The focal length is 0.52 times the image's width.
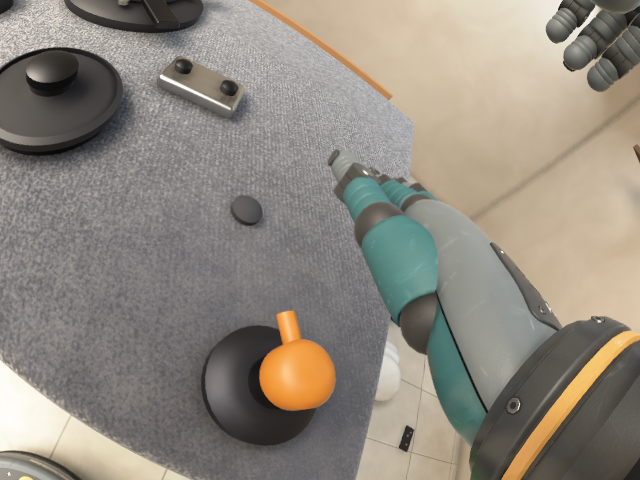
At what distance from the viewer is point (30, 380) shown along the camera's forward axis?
7.31 inches

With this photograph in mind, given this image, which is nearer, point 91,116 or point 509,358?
point 509,358

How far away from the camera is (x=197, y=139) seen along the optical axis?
410mm

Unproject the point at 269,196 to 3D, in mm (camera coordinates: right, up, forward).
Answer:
(-67, 58, 435)

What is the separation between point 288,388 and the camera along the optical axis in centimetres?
22.0

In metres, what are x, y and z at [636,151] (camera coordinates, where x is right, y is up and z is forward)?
(1.332, 0.373, 0.906)

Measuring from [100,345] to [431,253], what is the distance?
0.912 feet

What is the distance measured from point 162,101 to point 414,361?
143.0cm

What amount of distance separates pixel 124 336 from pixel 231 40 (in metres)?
0.598

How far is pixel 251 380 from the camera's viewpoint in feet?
0.857

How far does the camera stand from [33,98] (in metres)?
0.252

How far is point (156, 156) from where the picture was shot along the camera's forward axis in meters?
0.361

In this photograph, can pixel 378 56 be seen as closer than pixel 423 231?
No

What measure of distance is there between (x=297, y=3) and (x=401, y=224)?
80.89 inches

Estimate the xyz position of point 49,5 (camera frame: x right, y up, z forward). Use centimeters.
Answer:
(-49.3, 42.7, 34.9)

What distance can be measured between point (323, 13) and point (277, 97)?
1.512 meters

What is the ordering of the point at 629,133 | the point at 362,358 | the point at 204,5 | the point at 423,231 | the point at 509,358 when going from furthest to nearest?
the point at 629,133 → the point at 204,5 → the point at 362,358 → the point at 423,231 → the point at 509,358

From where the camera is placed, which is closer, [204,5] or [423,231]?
[423,231]

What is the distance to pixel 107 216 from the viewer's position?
29.3cm

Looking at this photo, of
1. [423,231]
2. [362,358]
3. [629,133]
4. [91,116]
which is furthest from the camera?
[629,133]

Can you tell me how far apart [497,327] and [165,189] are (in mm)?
363

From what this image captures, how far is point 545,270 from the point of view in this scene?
4.928 ft

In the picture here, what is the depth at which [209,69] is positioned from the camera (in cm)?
45.9
